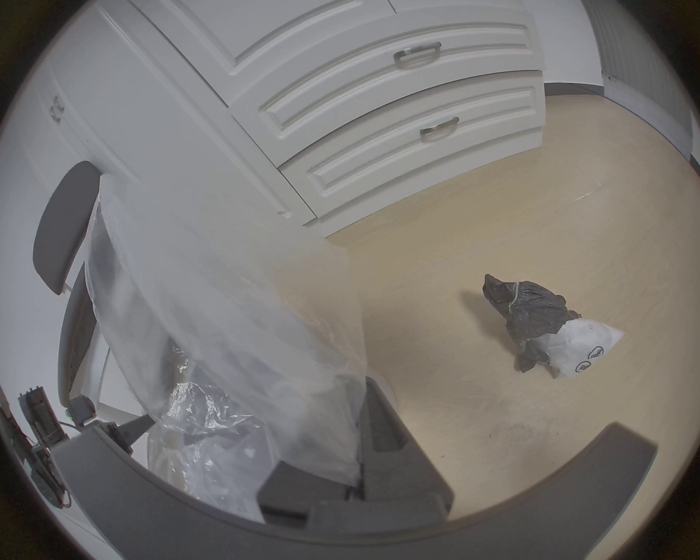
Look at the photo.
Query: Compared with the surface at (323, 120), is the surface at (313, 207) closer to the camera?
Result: no
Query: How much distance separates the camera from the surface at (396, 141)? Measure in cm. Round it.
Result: 38 cm
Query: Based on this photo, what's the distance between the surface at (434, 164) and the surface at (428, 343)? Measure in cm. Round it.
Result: 46 cm
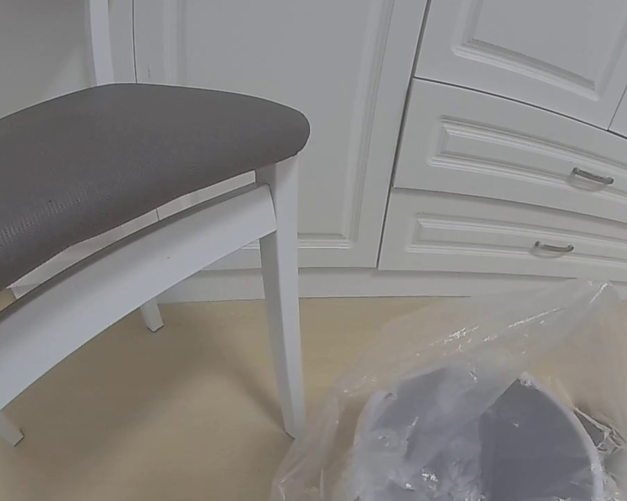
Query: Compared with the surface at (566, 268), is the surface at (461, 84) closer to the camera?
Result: yes
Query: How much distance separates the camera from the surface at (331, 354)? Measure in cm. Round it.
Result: 65 cm
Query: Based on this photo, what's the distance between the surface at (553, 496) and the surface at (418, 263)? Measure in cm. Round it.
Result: 56 cm
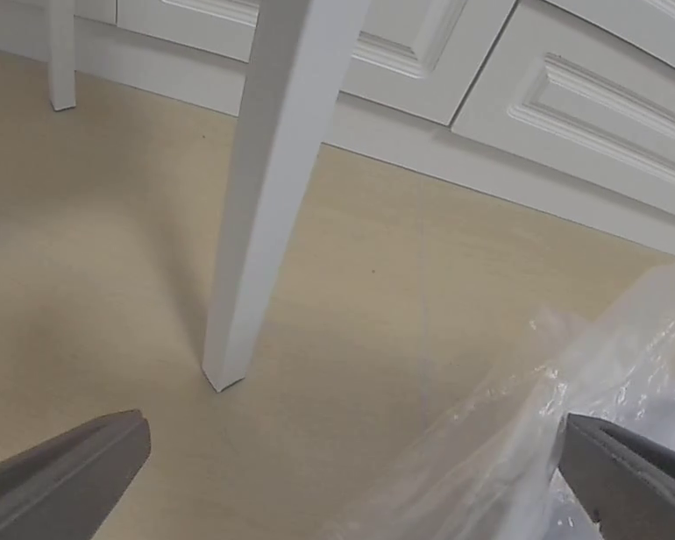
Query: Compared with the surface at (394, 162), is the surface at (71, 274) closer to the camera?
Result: yes
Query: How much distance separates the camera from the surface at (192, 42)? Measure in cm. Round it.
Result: 44 cm
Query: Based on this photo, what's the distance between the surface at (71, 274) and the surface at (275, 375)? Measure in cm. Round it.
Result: 19 cm
